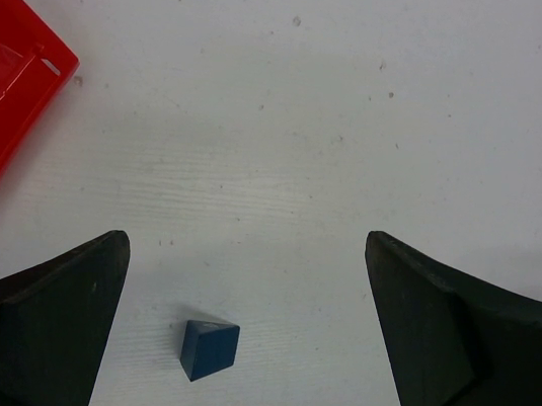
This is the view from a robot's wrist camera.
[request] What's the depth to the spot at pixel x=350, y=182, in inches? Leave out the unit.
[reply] 13.4
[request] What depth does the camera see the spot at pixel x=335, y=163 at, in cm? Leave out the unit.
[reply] 33.5
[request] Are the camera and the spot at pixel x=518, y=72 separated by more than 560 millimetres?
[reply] No.
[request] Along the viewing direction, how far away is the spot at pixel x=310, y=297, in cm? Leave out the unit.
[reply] 32.1
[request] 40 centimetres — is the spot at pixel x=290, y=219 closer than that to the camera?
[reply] Yes.
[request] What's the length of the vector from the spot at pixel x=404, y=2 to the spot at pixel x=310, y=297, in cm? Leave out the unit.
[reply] 28.8
